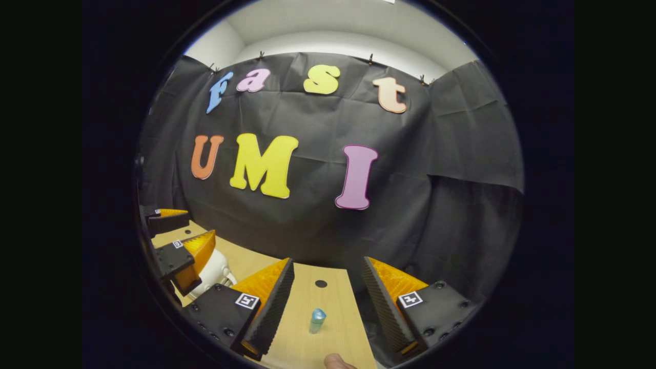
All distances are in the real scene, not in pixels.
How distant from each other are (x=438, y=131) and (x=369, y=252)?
79.4cm

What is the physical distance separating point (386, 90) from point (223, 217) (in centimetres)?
111.6

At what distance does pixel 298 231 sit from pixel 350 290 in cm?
38.1

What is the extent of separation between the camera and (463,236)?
52.3cm

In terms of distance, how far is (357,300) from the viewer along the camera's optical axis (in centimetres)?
81.7

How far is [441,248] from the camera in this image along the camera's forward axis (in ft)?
2.033

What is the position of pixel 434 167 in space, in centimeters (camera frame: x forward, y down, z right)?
(70.1, -18.6, 55.0)

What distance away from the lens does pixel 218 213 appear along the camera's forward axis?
750mm

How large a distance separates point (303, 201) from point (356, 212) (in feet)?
0.766

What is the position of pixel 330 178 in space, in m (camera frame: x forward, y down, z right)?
(0.678, -0.102, 0.027)

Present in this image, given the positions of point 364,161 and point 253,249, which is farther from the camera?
point 253,249

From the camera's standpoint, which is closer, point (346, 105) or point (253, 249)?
point (346, 105)

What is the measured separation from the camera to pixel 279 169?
69.2 cm

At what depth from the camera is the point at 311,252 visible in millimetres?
768

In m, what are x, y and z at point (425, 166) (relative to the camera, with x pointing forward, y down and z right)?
(0.724, -0.190, 0.509)

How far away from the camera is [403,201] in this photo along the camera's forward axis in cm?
73.3

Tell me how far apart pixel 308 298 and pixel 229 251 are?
0.485 meters

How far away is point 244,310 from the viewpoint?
58 mm

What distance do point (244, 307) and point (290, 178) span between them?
661 millimetres

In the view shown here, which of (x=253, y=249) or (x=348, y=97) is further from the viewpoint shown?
(x=253, y=249)

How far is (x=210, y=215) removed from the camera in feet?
2.466
